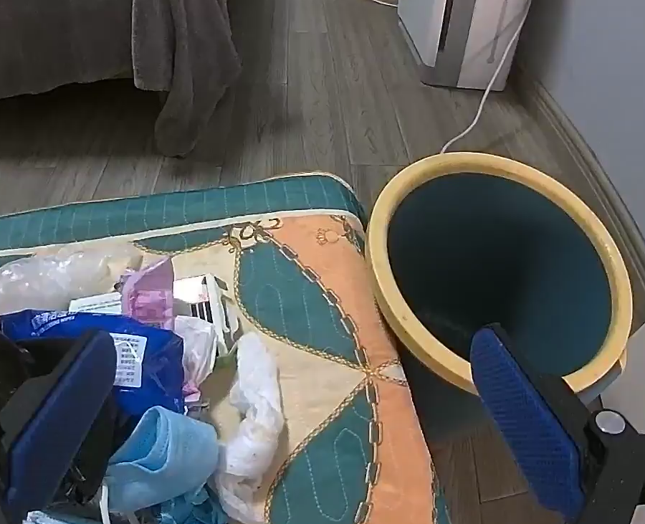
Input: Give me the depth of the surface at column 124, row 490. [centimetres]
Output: 21.0 cm.
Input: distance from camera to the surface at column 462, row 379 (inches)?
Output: 11.1 in.
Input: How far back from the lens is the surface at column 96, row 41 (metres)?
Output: 0.636 m.
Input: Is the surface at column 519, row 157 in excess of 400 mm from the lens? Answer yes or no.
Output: Yes.
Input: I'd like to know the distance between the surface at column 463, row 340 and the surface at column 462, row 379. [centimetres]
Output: 28.7 cm.
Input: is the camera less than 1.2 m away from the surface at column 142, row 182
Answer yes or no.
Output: Yes.
